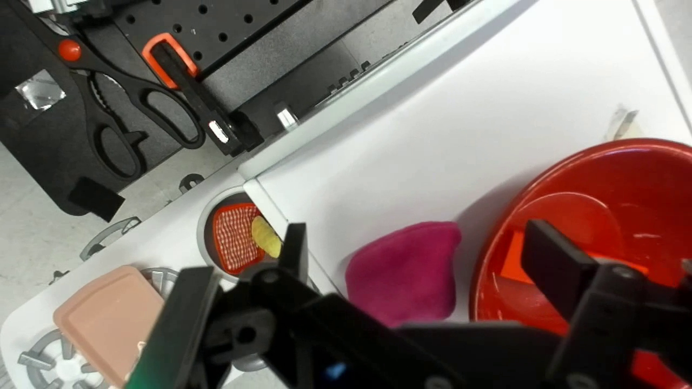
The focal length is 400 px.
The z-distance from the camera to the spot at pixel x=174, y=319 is 9 centimeters.
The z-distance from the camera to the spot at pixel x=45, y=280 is 108 centimeters.
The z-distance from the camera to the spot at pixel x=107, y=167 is 34 centimeters.
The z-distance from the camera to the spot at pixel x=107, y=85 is 33 centimeters.
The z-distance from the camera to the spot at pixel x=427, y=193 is 24 centimeters.
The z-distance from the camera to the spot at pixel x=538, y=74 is 23 centimeters.
